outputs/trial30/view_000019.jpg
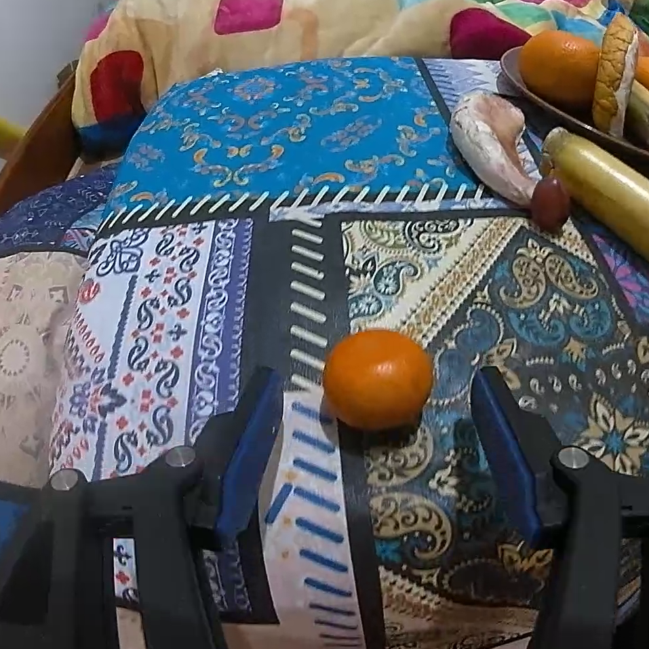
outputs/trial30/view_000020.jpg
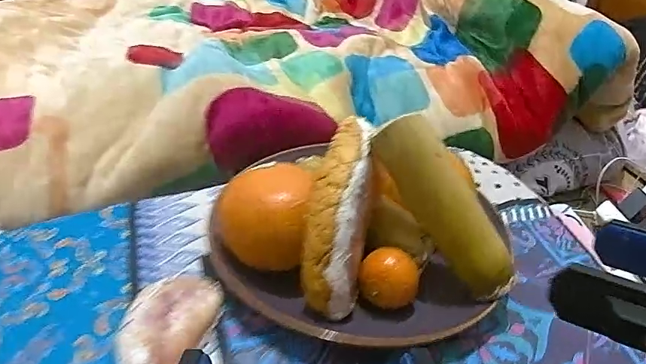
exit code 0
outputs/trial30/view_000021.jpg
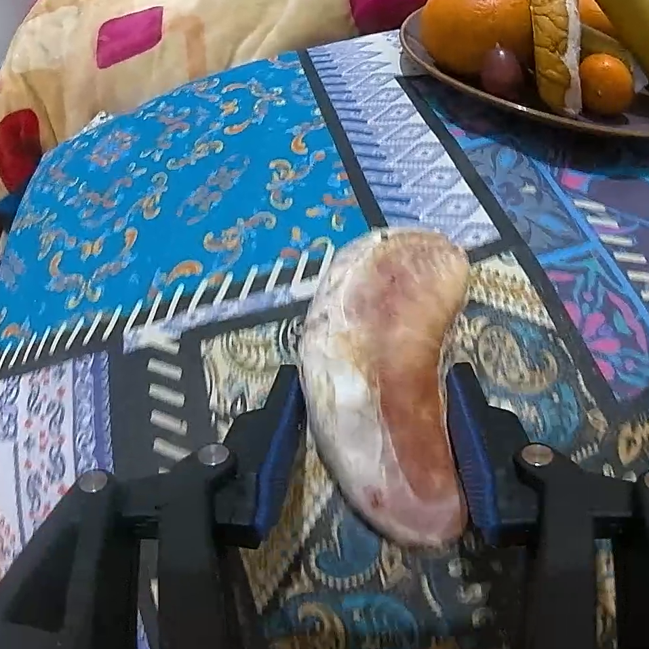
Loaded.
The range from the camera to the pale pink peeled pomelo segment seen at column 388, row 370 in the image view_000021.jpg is 104 millimeters.
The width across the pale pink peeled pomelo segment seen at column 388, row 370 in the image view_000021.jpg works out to 36 millimeters.
